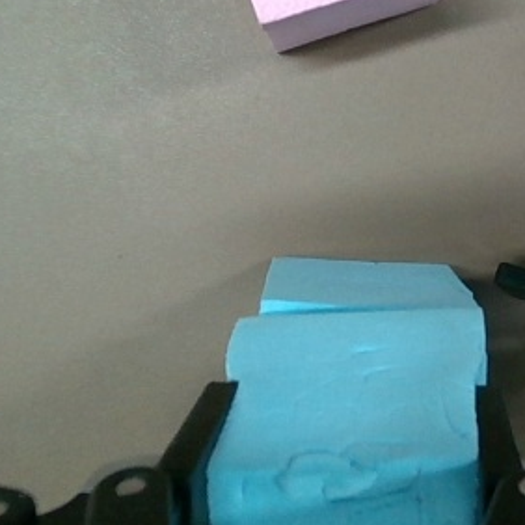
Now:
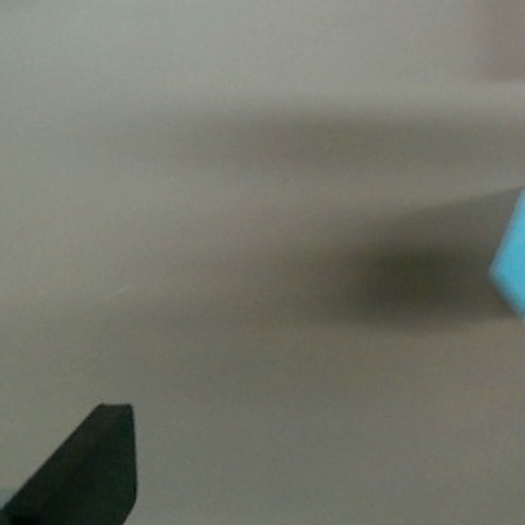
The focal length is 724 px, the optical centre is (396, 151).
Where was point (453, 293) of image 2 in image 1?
hidden
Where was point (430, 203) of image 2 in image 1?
[115, 331]
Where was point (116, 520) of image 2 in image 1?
on the gripper
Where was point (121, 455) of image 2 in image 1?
on the gripper
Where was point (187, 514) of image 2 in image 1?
out of view
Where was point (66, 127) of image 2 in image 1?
out of view
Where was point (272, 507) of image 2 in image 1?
out of view
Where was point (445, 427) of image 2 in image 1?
out of view
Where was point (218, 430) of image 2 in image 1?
out of view
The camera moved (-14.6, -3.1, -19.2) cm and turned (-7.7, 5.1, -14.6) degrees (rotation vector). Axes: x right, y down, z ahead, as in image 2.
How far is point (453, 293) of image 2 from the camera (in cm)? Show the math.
Match in image 1: hidden, so can't triangulate
Depth ≈ 44.6 cm
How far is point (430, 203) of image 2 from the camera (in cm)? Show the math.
Match in image 1: (115, 331)
Lens distortion: small
Without the rotation = (115, 331) rotated by (7.7, -5.1, 14.6) degrees = (19, 151)
Shift in x = 19 - 430 = -411 px
Pixels from centre = 19 - 396 = -377 px
Depth = (focal length · move right - pixels from centre · move ahead) / shift = (724 · (-14.6) - (-377) · (-19.2)) / (-411) = (-10570.4 - 7238.4) / (-411) = -17808.8 / (-411) = 43.3 cm
